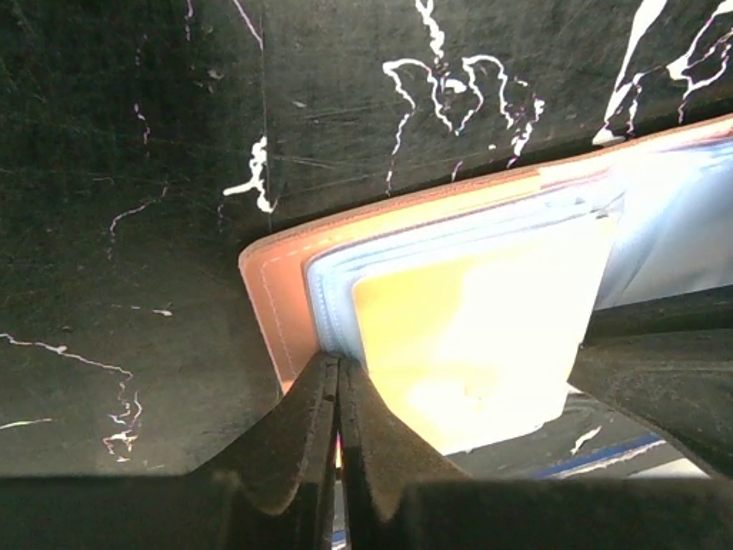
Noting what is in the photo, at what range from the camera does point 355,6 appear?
0.083 m

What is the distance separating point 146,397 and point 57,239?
56mm

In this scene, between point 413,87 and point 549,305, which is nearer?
point 413,87

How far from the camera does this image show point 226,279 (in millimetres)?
117

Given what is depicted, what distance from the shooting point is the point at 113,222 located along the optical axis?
9.8 cm

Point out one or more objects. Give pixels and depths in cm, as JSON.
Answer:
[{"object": "open card holder", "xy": [272, 290], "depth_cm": 11.8}, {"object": "gold-tan card", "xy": [466, 347], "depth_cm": 14.8}]

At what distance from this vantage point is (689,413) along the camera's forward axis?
14.7 centimetres

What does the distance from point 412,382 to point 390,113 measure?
76 millimetres

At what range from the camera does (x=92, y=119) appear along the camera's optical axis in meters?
0.083

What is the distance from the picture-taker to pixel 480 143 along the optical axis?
112mm

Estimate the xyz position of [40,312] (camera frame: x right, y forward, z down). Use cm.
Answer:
(-5.8, 10.7, 0.7)

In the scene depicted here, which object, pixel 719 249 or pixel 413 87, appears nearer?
pixel 413 87

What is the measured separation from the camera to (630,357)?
0.147 metres

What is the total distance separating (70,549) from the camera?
3.0cm

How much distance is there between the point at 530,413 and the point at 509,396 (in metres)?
0.017

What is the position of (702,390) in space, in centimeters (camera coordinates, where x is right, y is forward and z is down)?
(7.6, 14.1, 2.6)

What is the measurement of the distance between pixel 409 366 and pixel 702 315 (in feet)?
0.224

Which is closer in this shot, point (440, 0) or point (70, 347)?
point (440, 0)
